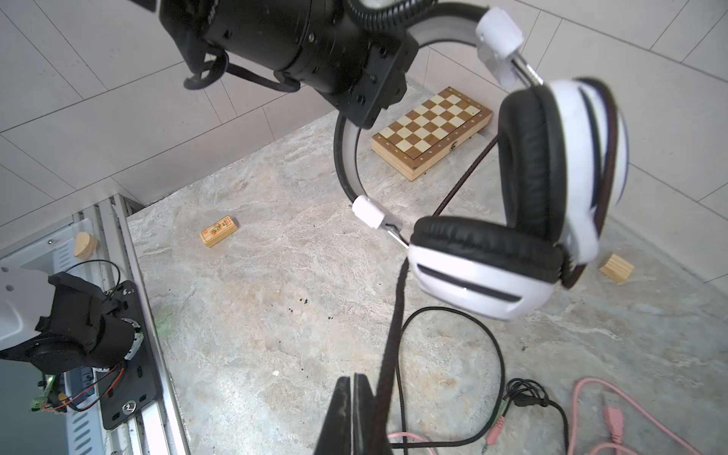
A case fits the ear cup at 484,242 snugly. Would there be room to spare if the wooden chessboard at 425,135 were put in it instead?
no
Where would the ear cup land, top or bottom, once the image is given a quarter-turn clockwise?
bottom
Suppose I mirror this picture across its vertical axis. Would the ear cup then appear on the left or right?
left
If someone claimed the wooden chessboard at 425,135 is larger than the ear cup, would they be in error?
no
